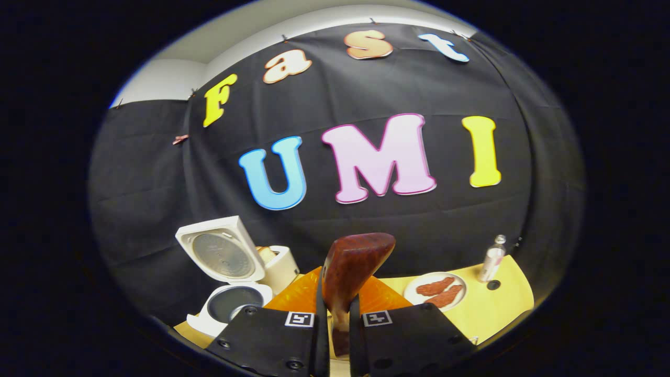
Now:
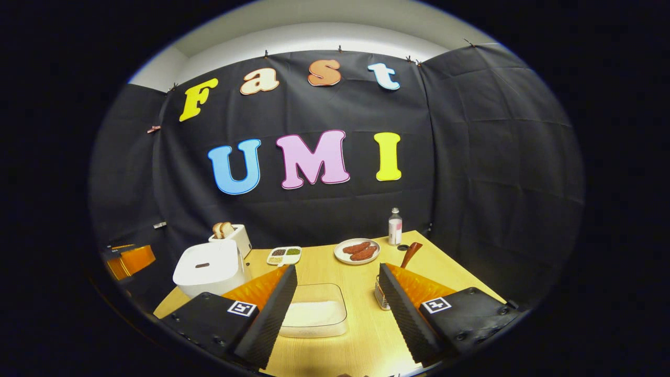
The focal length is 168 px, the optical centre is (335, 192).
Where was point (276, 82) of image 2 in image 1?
[307, 62]
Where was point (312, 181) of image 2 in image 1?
[380, 192]
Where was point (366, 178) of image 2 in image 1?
[457, 185]
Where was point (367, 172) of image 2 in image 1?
[457, 176]
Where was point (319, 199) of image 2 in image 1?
[391, 216]
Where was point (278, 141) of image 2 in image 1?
[325, 136]
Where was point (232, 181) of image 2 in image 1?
[271, 193]
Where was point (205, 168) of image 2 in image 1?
[239, 178]
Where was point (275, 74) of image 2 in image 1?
[303, 54]
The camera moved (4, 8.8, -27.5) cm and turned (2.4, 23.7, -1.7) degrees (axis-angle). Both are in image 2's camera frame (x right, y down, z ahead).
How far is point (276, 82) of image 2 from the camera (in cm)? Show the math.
In image 1: (307, 62)
Lens distortion: too large to triangulate
Depth by eye ~ 73.0 cm
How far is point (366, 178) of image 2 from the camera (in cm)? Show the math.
In image 1: (457, 185)
Lens distortion: too large to triangulate
Depth by eye ~ 90.6 cm
